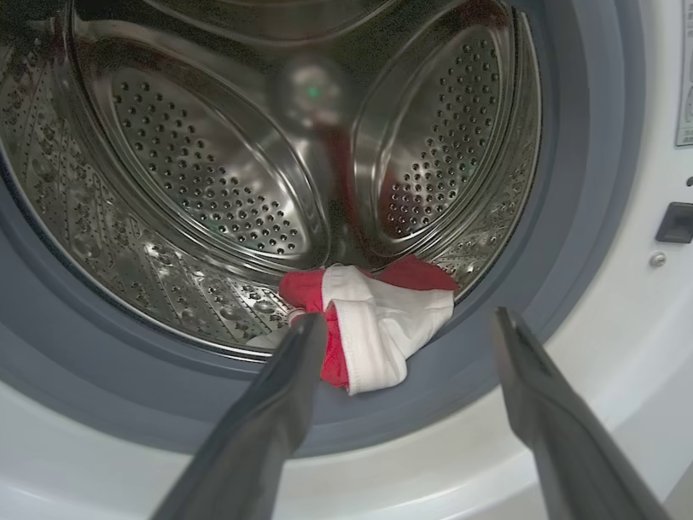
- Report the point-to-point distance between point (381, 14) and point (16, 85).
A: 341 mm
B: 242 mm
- A
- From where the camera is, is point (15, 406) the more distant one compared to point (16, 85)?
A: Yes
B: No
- B
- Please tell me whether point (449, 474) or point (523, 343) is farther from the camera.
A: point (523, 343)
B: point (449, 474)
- B
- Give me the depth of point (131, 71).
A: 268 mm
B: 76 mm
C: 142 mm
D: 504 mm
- D
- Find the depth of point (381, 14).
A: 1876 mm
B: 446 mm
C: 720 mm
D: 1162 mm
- B
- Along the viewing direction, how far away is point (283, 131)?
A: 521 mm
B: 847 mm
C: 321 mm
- A
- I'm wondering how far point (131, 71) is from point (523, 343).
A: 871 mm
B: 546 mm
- B
